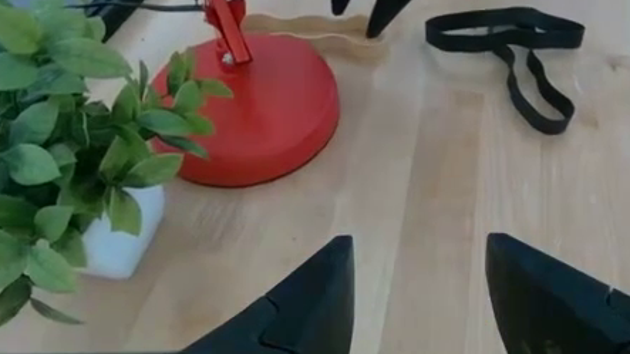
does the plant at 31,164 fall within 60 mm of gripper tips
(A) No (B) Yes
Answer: (A) No
